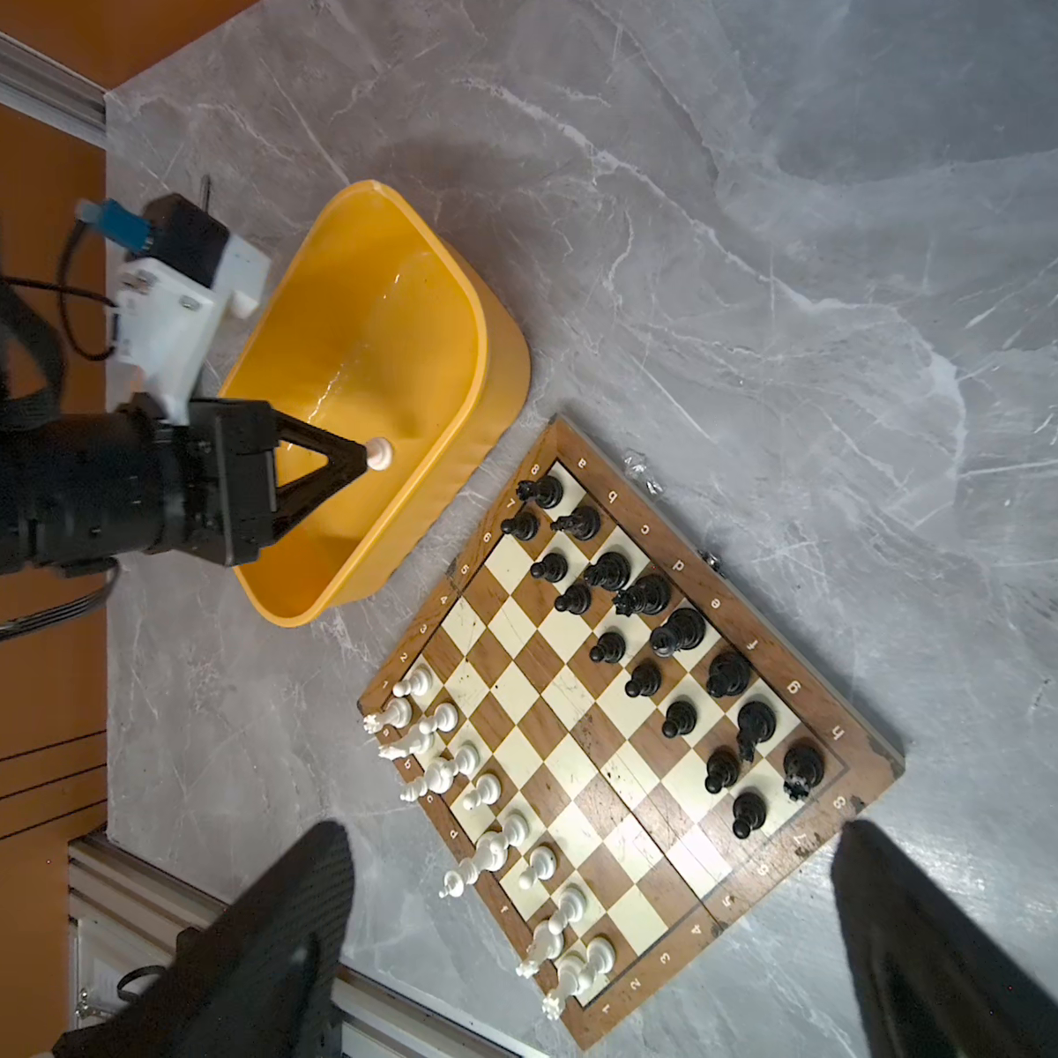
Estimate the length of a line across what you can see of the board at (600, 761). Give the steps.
Real span ≈ 23.9 cm
Opposite edges: (434, 590), (746, 911)
Span in the image = √((746 - 434)² + (911 - 590)²) = 448 px
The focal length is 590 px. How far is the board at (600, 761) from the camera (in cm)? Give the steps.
Depth = focal length × real span / span in the image = 590 × 23.9 / 448 = 31.5 cm
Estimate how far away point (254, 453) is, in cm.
26.4
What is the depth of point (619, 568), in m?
0.31
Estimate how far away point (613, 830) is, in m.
0.32
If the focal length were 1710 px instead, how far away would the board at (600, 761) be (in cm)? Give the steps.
Depth = focal length × real span / span in the image = 1710 × 23.9 / 448 = 91.2 cm
